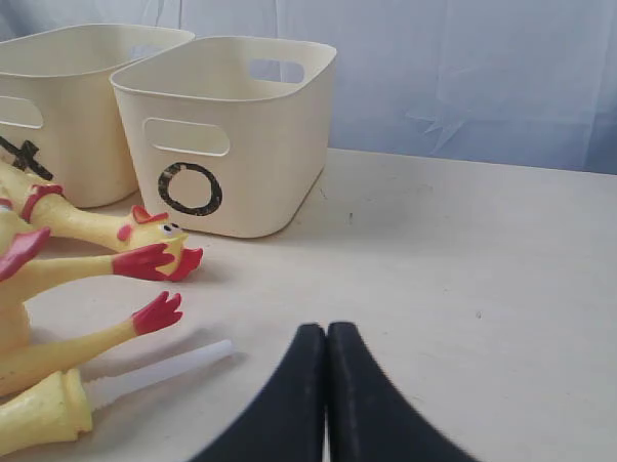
Q1. What's the left-right separation from the fingertips to the yellow rubber chicken at (39, 202)? Round it. Answer in a sentence.
A1. I need to move sideways to line up with the yellow rubber chicken at (39, 202), and the move is 10 in to the left.

Q2. Along the gripper's forward direction, how far do the fingertips have left to the yellow rubber chicken at (39, 202)? Round it. Answer in a sentence.
A2. The approach depth from the fingertips to the yellow rubber chicken at (39, 202) is about 13 in.

